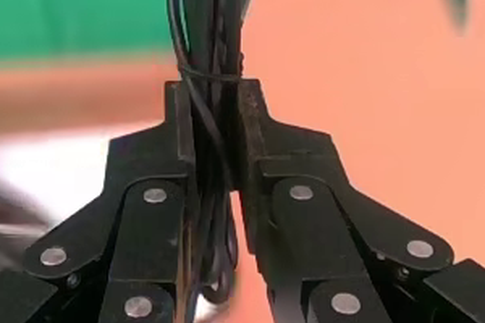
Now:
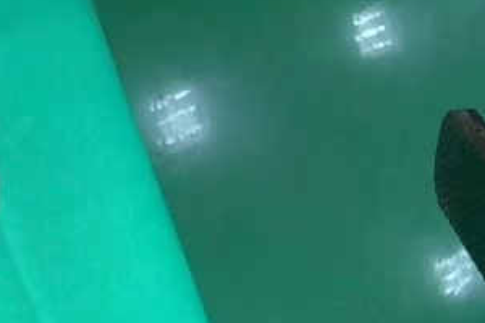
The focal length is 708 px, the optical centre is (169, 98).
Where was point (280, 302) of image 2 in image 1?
out of view
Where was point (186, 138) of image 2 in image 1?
out of view
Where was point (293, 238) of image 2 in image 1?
out of view
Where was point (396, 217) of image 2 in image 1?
out of view
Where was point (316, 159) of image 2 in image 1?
out of view
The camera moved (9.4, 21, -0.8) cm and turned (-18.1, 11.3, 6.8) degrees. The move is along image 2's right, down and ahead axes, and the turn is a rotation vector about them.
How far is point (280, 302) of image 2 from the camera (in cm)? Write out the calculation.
In image 1: out of view, so can't triangulate
Depth ≈ 49.8 cm
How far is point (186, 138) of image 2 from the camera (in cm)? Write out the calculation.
In image 1: out of view, so can't triangulate
Depth ≈ 46.7 cm
